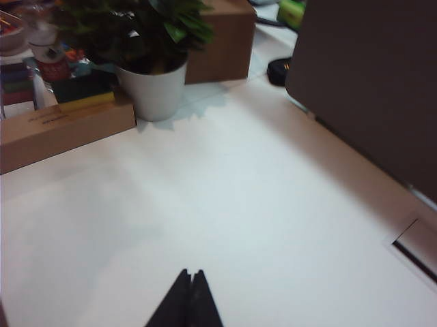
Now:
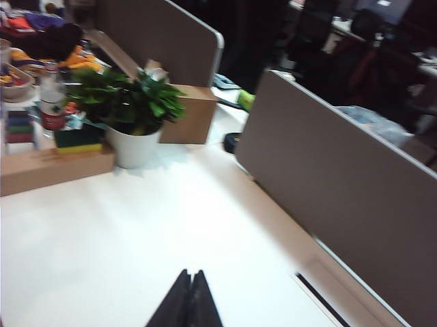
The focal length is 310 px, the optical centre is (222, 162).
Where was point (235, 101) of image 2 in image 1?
[275, 19]
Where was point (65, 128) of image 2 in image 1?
[70, 78]
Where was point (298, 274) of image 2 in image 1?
[393, 242]
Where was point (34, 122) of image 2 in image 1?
[35, 76]
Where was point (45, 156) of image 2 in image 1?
[46, 116]
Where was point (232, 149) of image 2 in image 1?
[282, 81]
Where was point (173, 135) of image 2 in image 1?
[203, 69]
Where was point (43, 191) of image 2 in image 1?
[52, 161]
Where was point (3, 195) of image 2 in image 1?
[3, 172]
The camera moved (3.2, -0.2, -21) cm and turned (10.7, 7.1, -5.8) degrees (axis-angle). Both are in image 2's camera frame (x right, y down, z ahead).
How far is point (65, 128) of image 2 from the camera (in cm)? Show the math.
Match in image 1: (70, 78)
Lens distortion: small
With the camera's turn undone = (70, 78) rotated by (-10.7, -7.1, 5.8) degrees = (33, 117)
Shift in x = 33 - 65 = -32 px
Pixels from centre = 33 - 222 = -189 px
Depth = (focal length * move right - pixels from centre * move ahead) / shift = (310 * 3.2 - (-189) * (-21)) / (-32) = (992 - 3969) / (-32) = -2977 / (-32) = 93.0 cm
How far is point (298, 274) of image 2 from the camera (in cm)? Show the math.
Match in image 1: (393, 242)
Lens distortion: small
With the camera's turn undone = (393, 242) rotated by (-10.7, -7.1, 5.8) degrees = (344, 317)
Shift in x = 344 - 298 = 46 px
Pixels from centre = 344 - 222 = 122 px
Depth = (focal length * move right - pixels from centre * move ahead) / shift = (310 * 3.2 - 122 * (-21)) / 46 = (992 - (-2562)) / 46 = 3554 / 46 = 77.3 cm
